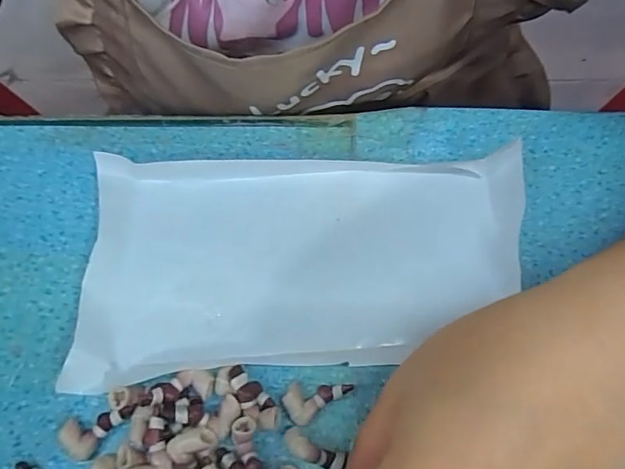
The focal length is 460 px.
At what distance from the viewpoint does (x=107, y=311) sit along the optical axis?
0.21 meters

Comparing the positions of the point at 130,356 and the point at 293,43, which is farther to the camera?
the point at 293,43

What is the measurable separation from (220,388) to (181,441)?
24 mm

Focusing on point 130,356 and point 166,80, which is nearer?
point 130,356

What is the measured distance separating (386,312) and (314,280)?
0.04 meters

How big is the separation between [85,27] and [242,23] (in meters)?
0.10

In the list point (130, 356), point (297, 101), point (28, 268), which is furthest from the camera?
point (297, 101)

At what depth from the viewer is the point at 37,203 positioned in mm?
245

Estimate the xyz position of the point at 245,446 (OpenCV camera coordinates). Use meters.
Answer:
(-0.026, 0.083, 0.186)

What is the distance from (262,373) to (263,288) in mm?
38

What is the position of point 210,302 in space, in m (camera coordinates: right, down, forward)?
(-0.046, 0.031, 0.219)

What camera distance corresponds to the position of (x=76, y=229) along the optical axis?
0.781 feet

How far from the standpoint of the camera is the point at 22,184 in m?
0.25

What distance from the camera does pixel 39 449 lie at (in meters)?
0.20

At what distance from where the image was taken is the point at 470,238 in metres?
0.22

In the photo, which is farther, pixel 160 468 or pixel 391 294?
pixel 391 294

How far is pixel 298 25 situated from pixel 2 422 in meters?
0.24

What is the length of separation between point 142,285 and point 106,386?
1.76 inches

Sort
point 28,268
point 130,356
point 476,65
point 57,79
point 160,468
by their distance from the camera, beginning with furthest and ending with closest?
point 57,79, point 476,65, point 28,268, point 130,356, point 160,468

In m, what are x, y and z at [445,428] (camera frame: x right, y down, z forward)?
(0.036, 0.052, 0.123)

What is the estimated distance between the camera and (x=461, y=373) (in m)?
0.13

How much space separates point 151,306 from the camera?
217 mm

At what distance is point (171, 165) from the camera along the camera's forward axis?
0.810 ft
